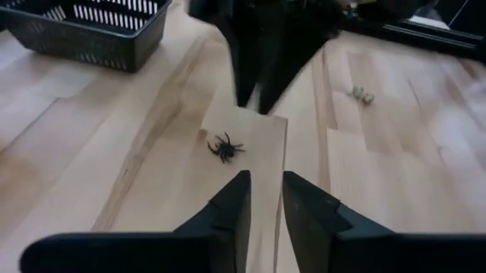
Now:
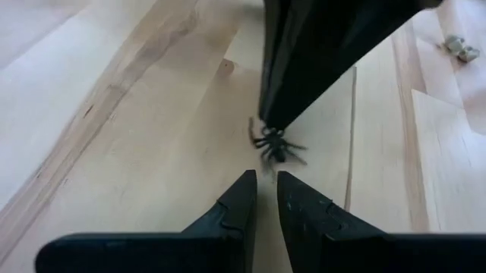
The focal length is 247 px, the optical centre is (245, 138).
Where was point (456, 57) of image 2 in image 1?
[362, 100]
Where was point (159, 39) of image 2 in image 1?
[160, 122]
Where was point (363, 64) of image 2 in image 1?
[293, 116]
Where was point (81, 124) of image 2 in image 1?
[123, 179]
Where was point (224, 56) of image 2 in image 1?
[200, 127]
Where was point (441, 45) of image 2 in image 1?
[351, 93]
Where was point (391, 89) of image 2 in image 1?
[312, 130]
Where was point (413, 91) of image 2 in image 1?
[327, 130]
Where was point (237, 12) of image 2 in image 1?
[207, 96]
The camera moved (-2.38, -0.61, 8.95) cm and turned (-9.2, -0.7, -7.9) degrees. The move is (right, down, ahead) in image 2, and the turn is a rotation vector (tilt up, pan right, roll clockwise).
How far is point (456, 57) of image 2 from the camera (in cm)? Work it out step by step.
In image 1: (362, 100)
Lens distortion: small
Corrected for the turn = (362, 100) rotated by (9.2, 0.7, 7.9) degrees = (377, 75)
Shift in x = 377 − 456 = -79 px
Pixels from centre = 377 − 245 = 132 px
Depth = (focal length × move right − pixels from centre × move ahead) ÷ shift = (247 × (-2.38) − 132 × 8.95) ÷ (-79) = (-587.86 − 1181.4) ÷ (-79) = -1769.26 ÷ (-79) = 22.4 cm
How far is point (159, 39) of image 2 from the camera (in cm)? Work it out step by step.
In image 1: (160, 122)
Lens distortion: small
Corrected for the turn = (160, 122) rotated by (9.2, 0.7, 7.9) degrees = (167, 70)
Shift in y = 70 − 39 = 31 px
Pixels from centre = 70 − 138 = -68 px
Depth = (focal length × move down − pixels from centre × move ahead) ÷ shift = (247 × (-0.61) − (-68) × 8.95) ÷ 31 = (-150.67 − (-608.6)) ÷ 31 = 457.93 ÷ 31 = 14.8 cm
